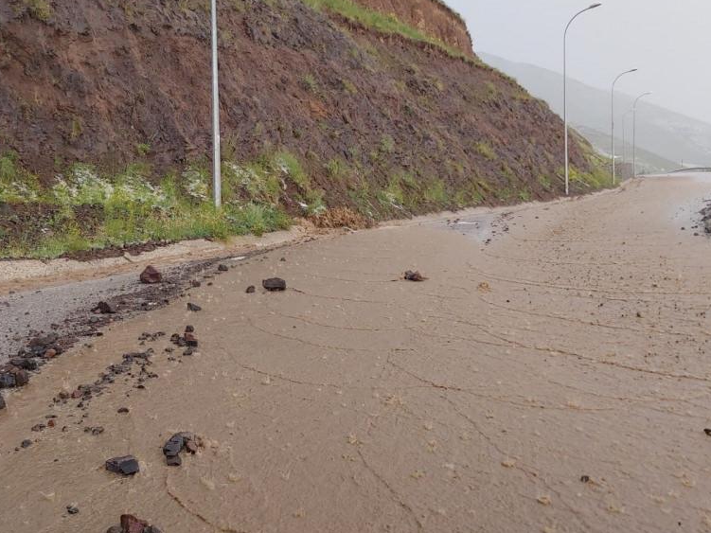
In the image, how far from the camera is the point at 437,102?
106ft

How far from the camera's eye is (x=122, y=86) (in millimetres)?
16738

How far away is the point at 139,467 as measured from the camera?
3348mm

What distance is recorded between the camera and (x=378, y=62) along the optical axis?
1191 inches

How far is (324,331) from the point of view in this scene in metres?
5.99

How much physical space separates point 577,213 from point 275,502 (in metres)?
18.5

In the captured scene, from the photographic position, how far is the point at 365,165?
22648 mm

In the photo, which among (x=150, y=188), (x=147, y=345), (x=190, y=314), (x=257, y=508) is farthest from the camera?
(x=150, y=188)

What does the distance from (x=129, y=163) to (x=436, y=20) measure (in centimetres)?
3266

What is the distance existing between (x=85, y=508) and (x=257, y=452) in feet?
2.87

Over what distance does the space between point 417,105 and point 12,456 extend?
2823 centimetres

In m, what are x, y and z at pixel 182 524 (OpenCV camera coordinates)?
(-0.73, 1.09, 2.85)

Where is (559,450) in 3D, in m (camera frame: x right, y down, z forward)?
(1.04, 0.94, 3.44)

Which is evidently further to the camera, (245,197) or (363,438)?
(245,197)

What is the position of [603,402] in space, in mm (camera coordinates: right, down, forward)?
(1517, 833, 4104)

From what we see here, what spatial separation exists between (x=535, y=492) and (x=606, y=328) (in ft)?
10.7

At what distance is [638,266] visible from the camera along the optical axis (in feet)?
30.3

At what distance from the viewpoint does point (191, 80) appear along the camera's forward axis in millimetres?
18577

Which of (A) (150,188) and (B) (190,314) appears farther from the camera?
(A) (150,188)

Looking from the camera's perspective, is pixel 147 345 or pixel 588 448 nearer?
pixel 588 448

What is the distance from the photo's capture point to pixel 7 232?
11.6 m

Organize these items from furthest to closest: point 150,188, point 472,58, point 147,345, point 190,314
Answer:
point 472,58 → point 150,188 → point 190,314 → point 147,345

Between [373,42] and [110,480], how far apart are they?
31029mm
